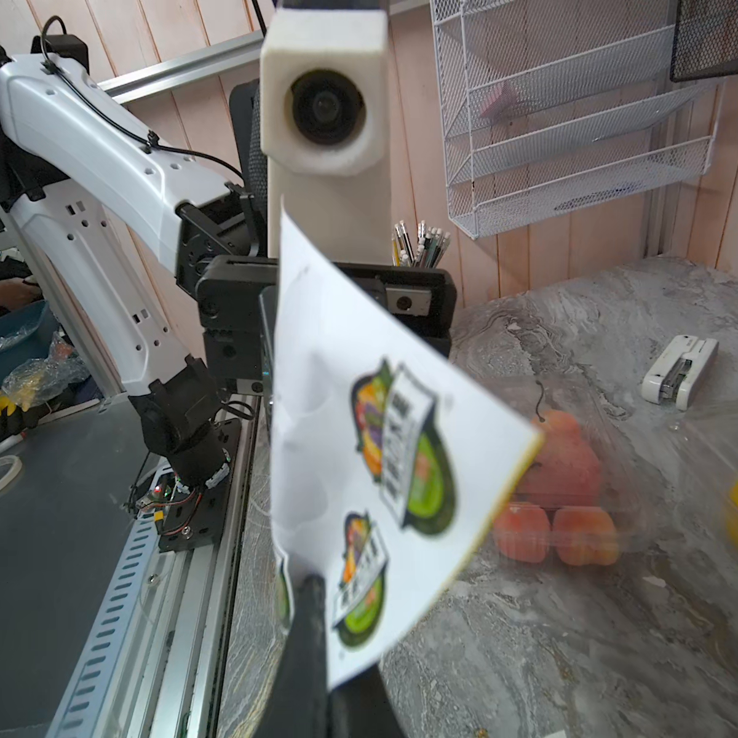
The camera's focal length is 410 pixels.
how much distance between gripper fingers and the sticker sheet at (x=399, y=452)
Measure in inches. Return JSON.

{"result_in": 2.1}

